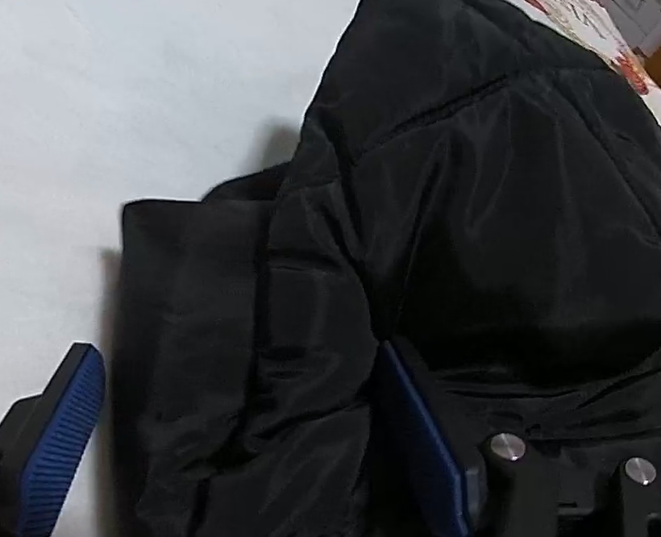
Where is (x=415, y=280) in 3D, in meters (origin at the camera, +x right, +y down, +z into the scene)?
(0.023, 0.003, 0.133)

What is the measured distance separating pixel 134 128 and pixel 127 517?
131 mm

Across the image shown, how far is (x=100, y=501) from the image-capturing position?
0.104m

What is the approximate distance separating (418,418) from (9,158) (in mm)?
142

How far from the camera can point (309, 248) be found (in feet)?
0.377

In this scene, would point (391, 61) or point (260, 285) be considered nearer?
point (260, 285)

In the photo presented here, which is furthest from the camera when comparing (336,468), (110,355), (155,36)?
(155,36)

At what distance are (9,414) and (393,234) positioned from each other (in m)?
0.098

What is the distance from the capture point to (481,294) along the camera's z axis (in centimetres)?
12.9

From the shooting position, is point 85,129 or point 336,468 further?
point 85,129

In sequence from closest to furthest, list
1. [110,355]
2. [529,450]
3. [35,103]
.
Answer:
1. [529,450]
2. [110,355]
3. [35,103]

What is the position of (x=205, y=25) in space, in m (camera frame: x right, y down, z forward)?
(-0.057, -0.117, 0.213)

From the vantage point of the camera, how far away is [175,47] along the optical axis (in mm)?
195

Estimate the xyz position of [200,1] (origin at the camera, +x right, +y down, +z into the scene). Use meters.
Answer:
(-0.062, -0.136, 0.220)

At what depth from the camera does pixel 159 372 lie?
0.106 m

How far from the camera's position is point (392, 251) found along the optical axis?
0.126 meters

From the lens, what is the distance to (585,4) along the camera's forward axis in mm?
852

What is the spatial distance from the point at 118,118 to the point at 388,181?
0.103 metres

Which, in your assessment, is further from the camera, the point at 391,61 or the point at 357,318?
the point at 391,61

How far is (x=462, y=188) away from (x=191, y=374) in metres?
0.087

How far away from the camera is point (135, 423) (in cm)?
10.4

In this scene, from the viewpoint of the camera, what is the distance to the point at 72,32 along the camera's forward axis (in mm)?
170

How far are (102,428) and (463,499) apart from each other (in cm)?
8.9
